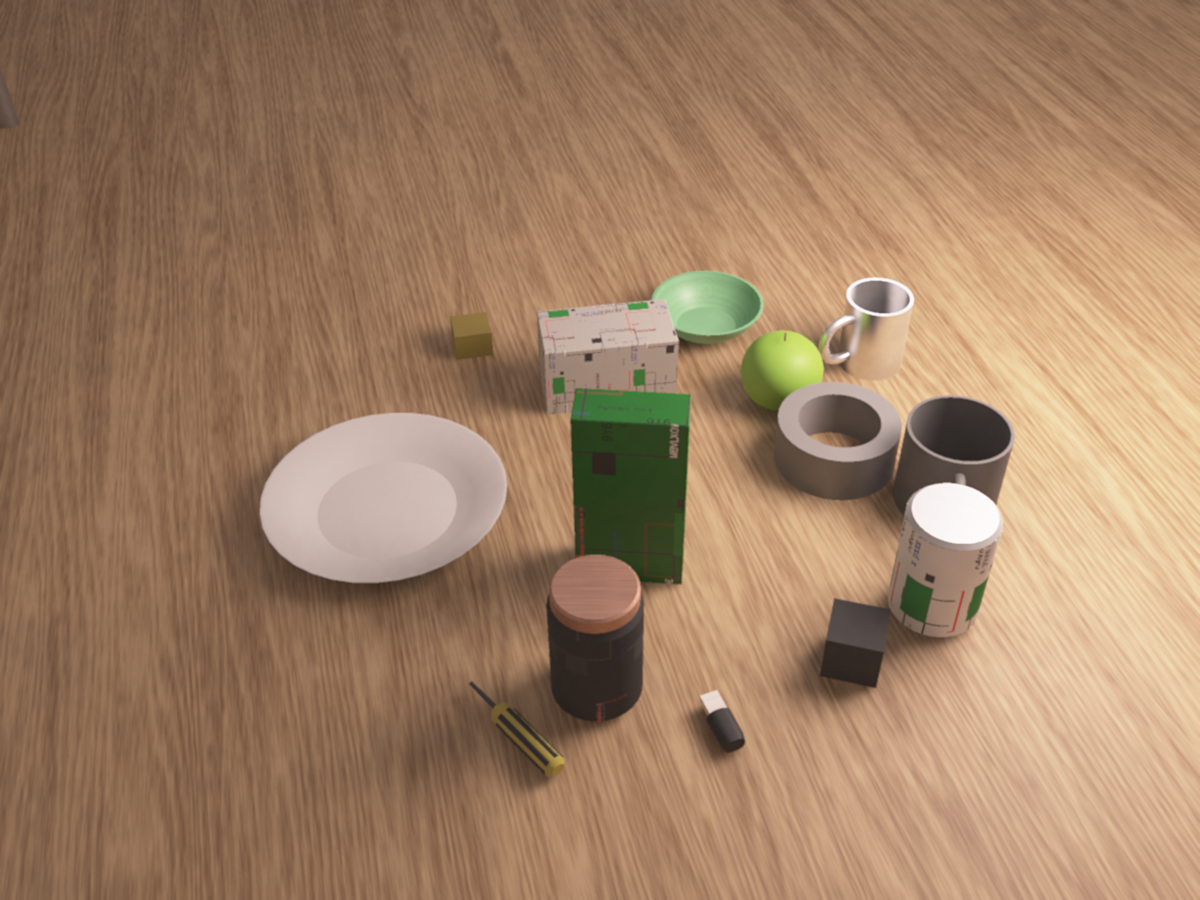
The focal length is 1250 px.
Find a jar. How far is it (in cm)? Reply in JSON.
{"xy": [595, 637], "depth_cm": 89.3}
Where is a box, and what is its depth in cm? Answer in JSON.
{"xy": [631, 478], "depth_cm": 98.9}
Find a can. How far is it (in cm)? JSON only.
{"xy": [944, 559], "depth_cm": 95.6}
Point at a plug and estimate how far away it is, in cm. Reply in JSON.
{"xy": [722, 722], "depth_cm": 94.0}
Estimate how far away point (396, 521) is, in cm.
112.2
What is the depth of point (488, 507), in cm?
111.3
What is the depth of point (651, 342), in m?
1.196
